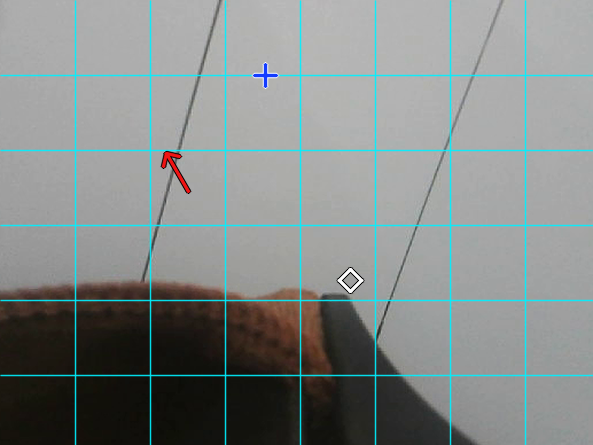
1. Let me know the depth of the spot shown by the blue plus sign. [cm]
Approx. 66.6 cm.
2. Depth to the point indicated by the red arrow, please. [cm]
Approx. 70.3 cm.
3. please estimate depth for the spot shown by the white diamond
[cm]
Approx. 73.3 cm.
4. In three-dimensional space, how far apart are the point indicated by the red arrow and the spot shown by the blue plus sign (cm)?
Approx. 15.5 cm.
